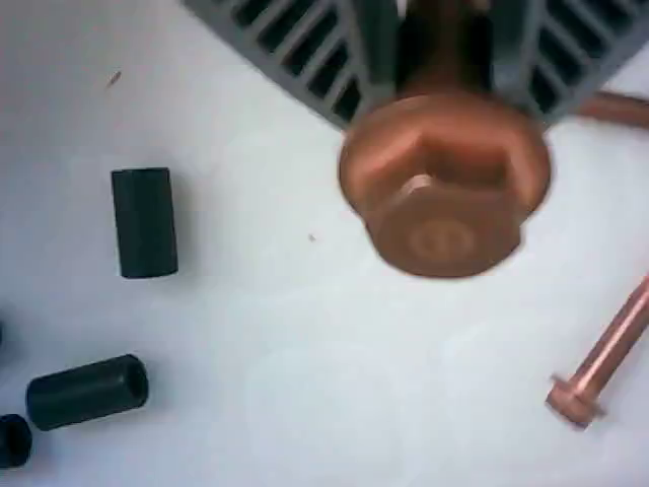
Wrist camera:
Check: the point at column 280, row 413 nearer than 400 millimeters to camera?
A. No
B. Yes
B. Yes

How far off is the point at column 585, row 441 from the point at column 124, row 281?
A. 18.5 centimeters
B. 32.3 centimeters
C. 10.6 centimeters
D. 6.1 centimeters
B. 32.3 centimeters

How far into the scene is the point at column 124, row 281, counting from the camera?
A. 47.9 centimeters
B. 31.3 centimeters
B. 31.3 centimeters

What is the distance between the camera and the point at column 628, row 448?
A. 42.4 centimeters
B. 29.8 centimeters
B. 29.8 centimeters

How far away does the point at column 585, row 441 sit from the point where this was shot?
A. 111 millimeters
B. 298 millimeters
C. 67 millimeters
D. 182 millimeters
B. 298 millimeters

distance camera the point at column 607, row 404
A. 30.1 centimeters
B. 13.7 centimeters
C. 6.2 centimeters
A. 30.1 centimeters

